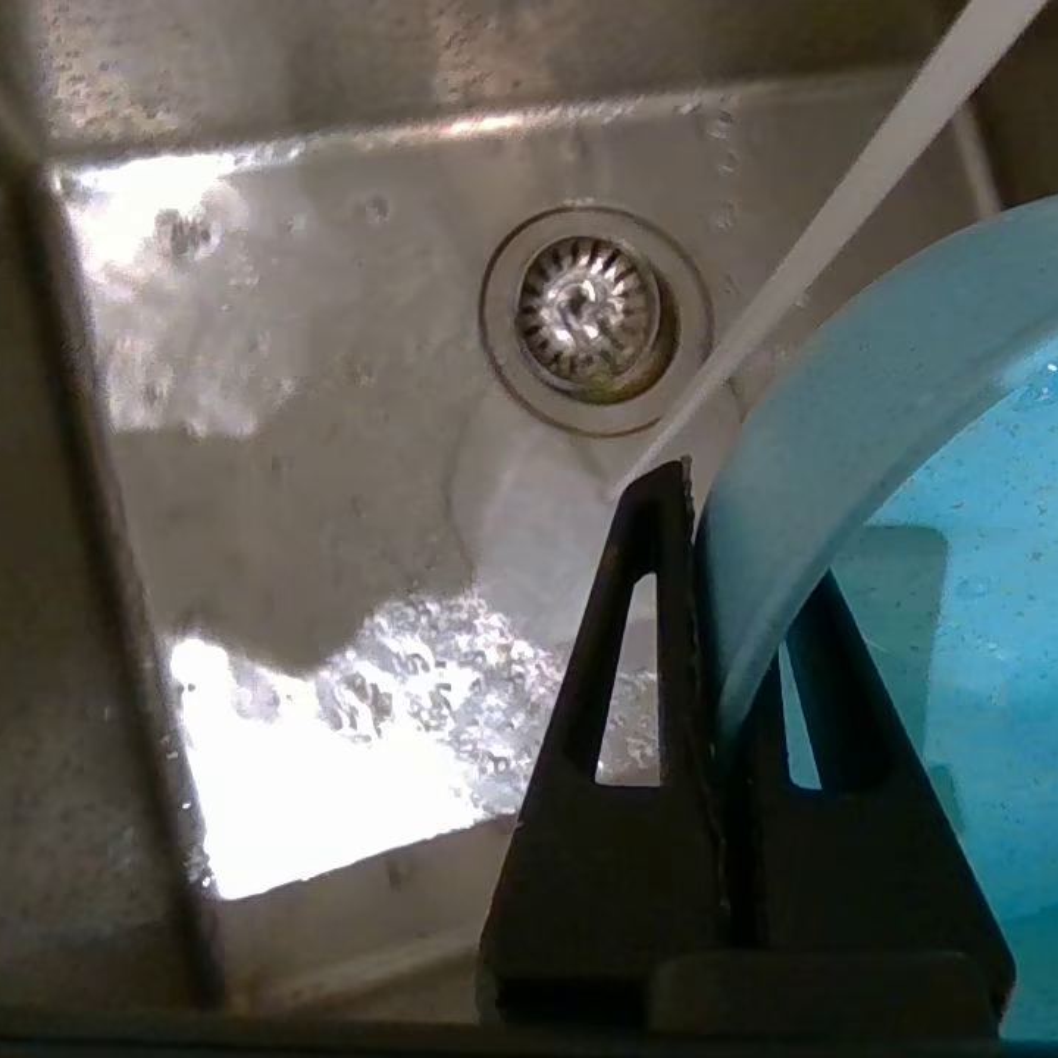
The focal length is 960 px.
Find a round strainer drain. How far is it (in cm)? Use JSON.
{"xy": [597, 318], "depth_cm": 46.4}
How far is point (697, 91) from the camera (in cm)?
47.9
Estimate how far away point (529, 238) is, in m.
0.46
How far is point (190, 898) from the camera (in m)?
0.39
